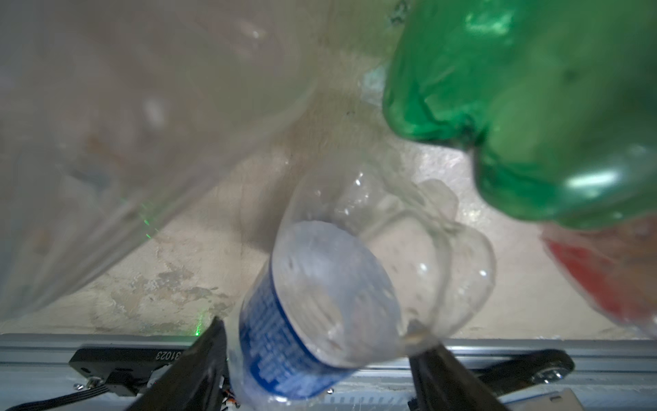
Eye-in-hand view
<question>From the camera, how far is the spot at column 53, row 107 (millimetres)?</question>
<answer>87 millimetres</answer>
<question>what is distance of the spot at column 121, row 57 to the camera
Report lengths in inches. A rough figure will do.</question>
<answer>3 inches</answer>
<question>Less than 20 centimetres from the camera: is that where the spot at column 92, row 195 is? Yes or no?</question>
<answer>yes</answer>
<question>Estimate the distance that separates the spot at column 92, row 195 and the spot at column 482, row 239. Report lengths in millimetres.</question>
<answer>197 millimetres</answer>
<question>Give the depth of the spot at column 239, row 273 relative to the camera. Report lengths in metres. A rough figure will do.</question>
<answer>0.14 metres</answer>
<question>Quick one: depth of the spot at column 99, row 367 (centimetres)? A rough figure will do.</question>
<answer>20 centimetres</answer>
